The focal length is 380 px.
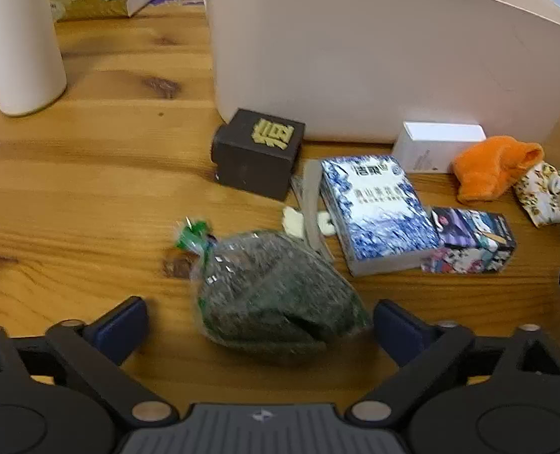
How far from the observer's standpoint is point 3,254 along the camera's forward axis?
6.13 inches

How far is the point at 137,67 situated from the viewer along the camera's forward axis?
27.1cm

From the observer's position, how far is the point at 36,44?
194 millimetres

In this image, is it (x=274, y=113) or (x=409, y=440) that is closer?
(x=409, y=440)

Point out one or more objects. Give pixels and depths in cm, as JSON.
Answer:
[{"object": "bin", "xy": [387, 37], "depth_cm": 15.7}, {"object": "green bag", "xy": [271, 297], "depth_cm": 13.1}]

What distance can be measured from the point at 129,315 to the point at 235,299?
0.128ft

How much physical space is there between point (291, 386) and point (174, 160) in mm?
138

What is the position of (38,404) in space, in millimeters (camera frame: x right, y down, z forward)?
(-44, 34, 53)

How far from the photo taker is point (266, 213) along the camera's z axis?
189mm

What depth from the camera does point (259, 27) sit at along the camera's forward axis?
153mm

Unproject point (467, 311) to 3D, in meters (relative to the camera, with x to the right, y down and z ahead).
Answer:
(0.092, 0.042, 0.164)

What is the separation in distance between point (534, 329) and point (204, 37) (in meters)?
0.34

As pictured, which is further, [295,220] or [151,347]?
[295,220]

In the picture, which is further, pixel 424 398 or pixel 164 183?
pixel 164 183

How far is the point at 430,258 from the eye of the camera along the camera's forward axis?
16.8 cm

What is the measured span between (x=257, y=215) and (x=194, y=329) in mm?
67

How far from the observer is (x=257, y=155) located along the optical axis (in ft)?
0.58

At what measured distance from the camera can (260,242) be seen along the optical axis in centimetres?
15.1
